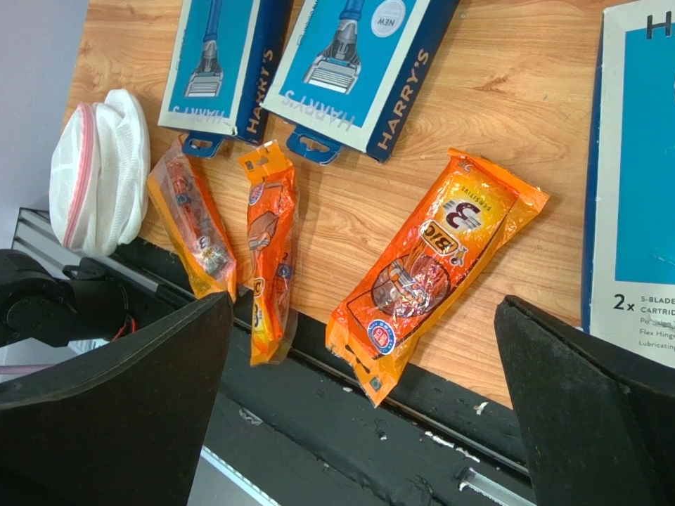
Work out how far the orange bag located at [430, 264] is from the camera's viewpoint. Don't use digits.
Two hundred ninety-five millimetres
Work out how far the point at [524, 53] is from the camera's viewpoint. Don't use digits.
Two hundred ninety-three millimetres
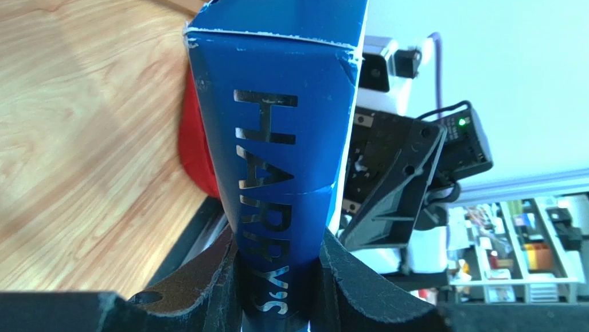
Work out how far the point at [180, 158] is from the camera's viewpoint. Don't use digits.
Four hundred thirty-eight millimetres
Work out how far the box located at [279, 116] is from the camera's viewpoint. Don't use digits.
Seventy-four millimetres
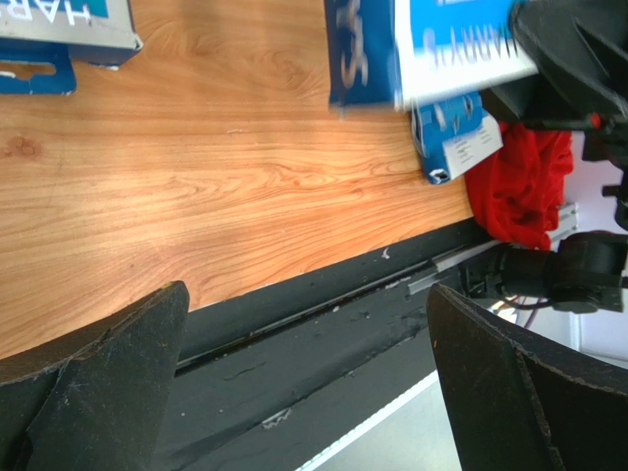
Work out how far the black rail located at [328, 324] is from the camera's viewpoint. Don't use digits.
Three hundred seventy-one millimetres
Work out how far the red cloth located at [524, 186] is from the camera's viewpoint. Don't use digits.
Five hundred twenty-three millimetres
